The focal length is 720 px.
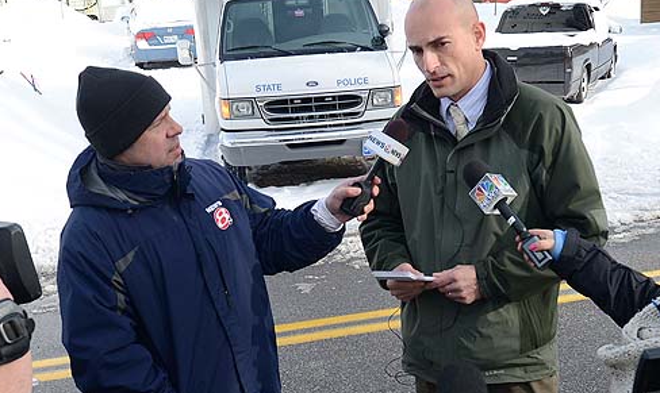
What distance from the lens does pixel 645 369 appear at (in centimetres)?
103

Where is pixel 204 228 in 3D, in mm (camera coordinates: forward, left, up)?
(2299, 391, -103)

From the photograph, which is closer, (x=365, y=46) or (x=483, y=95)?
(x=483, y=95)

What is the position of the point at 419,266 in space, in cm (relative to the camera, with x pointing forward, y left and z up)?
(263, -33, -26)

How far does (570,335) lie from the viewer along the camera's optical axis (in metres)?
4.54

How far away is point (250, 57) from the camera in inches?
347

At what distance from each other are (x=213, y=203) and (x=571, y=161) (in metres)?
1.21

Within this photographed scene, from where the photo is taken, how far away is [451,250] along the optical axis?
99.9 inches

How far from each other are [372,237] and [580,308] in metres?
2.65

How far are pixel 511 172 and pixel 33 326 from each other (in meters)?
1.67

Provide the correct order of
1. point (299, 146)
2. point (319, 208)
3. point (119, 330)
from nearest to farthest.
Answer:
point (119, 330), point (319, 208), point (299, 146)

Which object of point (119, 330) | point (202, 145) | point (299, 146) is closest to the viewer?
point (119, 330)

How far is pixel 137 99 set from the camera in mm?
2248

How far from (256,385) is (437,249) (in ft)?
2.58

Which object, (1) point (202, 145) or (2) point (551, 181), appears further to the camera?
(1) point (202, 145)

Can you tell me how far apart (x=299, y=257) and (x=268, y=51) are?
6.60m

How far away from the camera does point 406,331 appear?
2.72m

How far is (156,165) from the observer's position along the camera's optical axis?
2.31 m

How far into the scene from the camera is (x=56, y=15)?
26.7 m

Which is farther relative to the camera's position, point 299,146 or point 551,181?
point 299,146

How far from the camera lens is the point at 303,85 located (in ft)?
26.9

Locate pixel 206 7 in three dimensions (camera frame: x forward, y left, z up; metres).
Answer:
(9.78, 1.62, 2.49)

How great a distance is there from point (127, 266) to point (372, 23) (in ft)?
24.9
